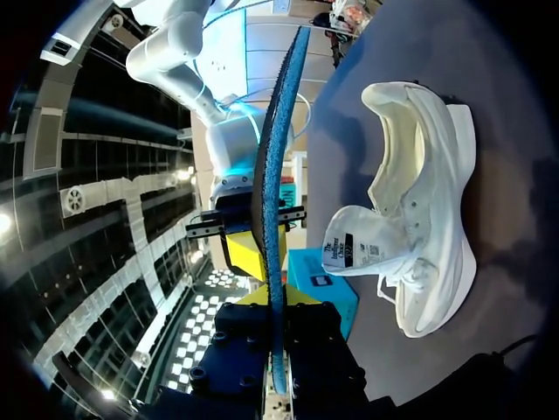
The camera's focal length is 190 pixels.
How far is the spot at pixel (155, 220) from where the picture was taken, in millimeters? 4904 mm from the camera.
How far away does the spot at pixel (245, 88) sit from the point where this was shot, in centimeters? It's 156 cm away.
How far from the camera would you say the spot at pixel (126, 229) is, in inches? I'd estimate 146 in.
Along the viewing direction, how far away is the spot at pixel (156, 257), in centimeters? Depth: 487 cm.
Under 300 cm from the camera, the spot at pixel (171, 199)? nope
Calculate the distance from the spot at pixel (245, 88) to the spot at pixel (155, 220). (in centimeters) Somewhere around 511 cm.
